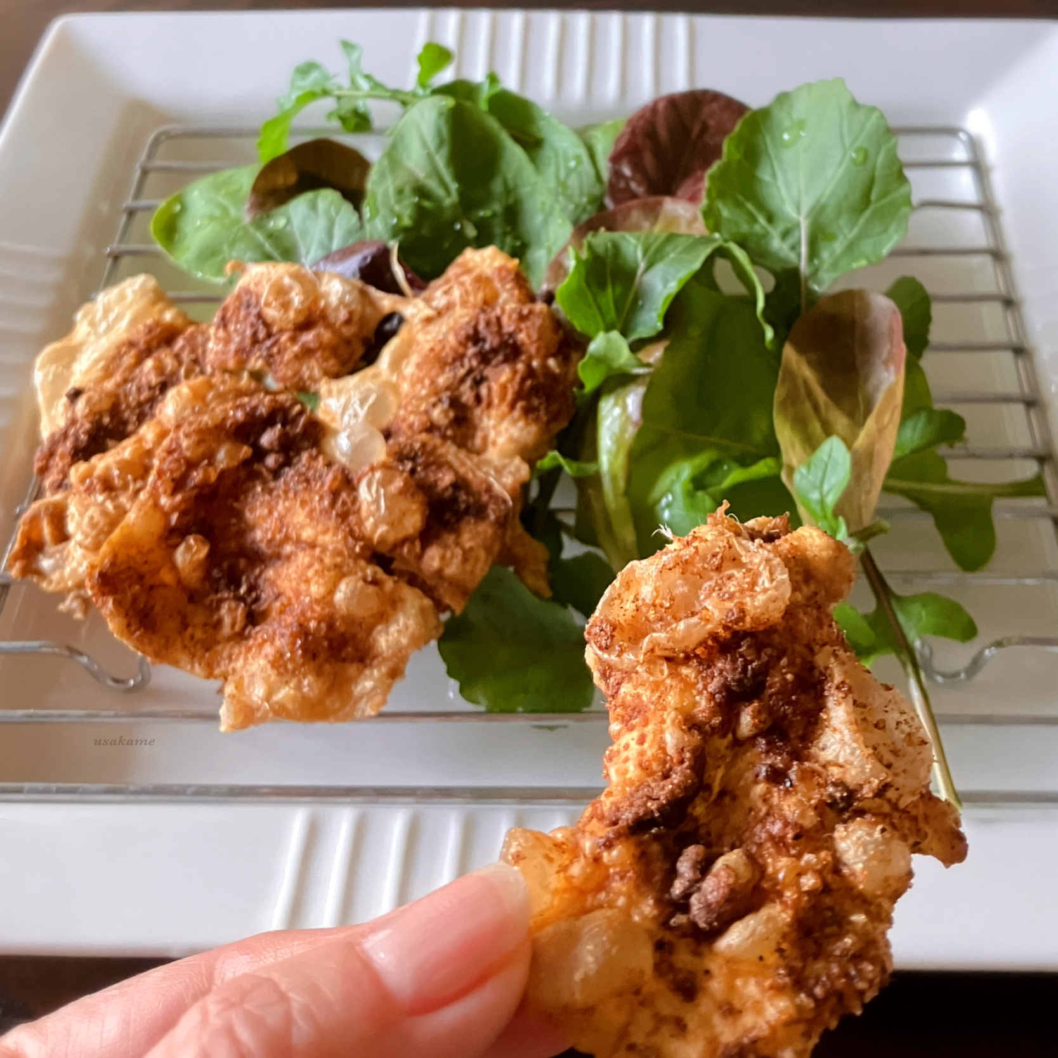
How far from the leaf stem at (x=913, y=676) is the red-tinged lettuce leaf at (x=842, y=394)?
5.1 centimeters
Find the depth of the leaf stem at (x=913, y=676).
22.9 centimeters
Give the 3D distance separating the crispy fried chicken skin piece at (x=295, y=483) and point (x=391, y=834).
5.7 centimeters
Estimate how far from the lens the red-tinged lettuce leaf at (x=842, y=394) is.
25.0 centimeters
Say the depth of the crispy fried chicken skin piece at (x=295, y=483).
23.5 centimeters
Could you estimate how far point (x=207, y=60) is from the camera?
33.3 centimeters
